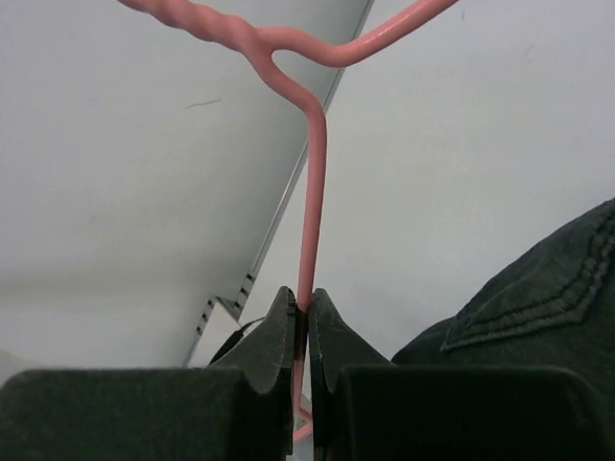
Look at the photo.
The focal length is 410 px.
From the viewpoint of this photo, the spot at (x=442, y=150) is 49 centimetres away.
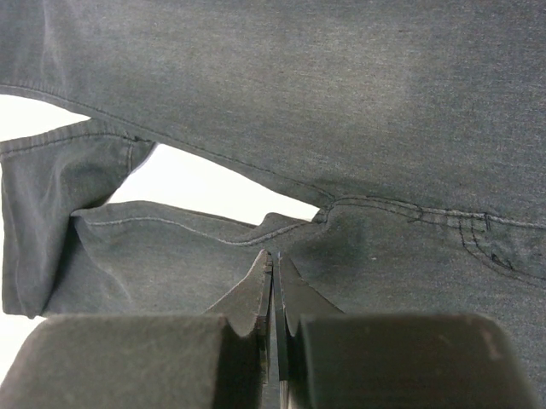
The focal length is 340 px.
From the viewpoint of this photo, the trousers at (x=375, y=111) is 21 centimetres away.
